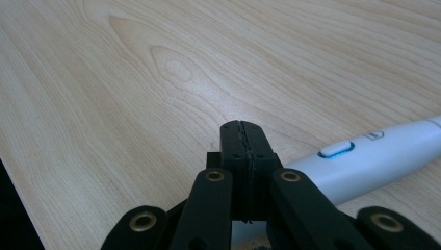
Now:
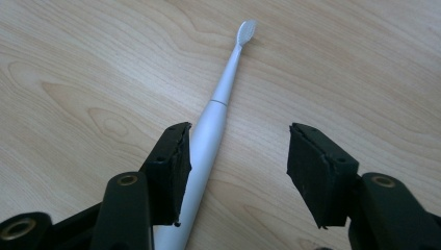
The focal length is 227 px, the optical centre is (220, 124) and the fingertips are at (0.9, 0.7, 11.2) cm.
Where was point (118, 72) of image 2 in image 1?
[194, 10]
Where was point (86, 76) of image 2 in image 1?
[157, 12]
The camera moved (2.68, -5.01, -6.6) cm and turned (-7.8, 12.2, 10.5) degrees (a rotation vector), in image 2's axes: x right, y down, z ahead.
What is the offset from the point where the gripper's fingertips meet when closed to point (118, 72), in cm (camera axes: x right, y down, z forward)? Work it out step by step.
Same point in image 1: (194, 10)
Lens distortion: small
With the camera's turn undone = (194, 10) rotated by (7.8, -12.2, -10.5) degrees = (112, -28)
Shift in y = -28 - 72 = -100 px
Pixels from centre = -28 - 124 = -152 px
Depth = (focal length * move down - pixels from centre * move ahead) / shift = (227 * (-5.01) - (-152) * (-6.6)) / (-100) = (-1137.27 - 1003.2) / (-100) = -2140.47 / (-100) = 21.4 cm
Right of the camera = (x - centre x) * depth / focal length = (118 - 220) * 21.4 / 227 = -9.6 cm
Down from the camera = (y - centre y) * depth / focal length = (72 - 124) * 21.4 / 227 = -4.9 cm
From the fingertips = (right, down, depth) - fingertips = (-9.6, -4.9, 21.4) - (0.9, 0.7, 11.2) = (-10.5, -5.6, 10.2) cm
Would closing now pinch that exact spot? no
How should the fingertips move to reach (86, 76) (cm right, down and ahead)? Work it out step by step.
Same point in image 1: (157, 12)
Lens distortion: small
With the camera's turn undone = (157, 12) rotated by (7.8, -12.2, -10.5) degrees = (65, -23)
Shift in y = -23 - 76 = -99 px
Pixels from centre = -23 - 124 = -147 px
Depth = (focal length * move down - pixels from centre * move ahead) / shift = (227 * (-5.01) - (-147) * (-6.6)) / (-99) = (-1137.27 - 970.2) / (-99) = -2107.47 / (-99) = 21.3 cm
Right of the camera = (x - centre x) * depth / focal length = (86 - 220) * 21.3 / 227 = -12.6 cm
Down from the camera = (y - centre y) * depth / focal length = (76 - 124) * 21.3 / 227 = -4.5 cm
From the fingertips = (right, down, depth) - fingertips = (-12.6, -4.5, 21.3) - (0.9, 0.7, 11.2) = (-13.5, -5.2, 10.1) cm
Would closing now pinch that exact spot? no
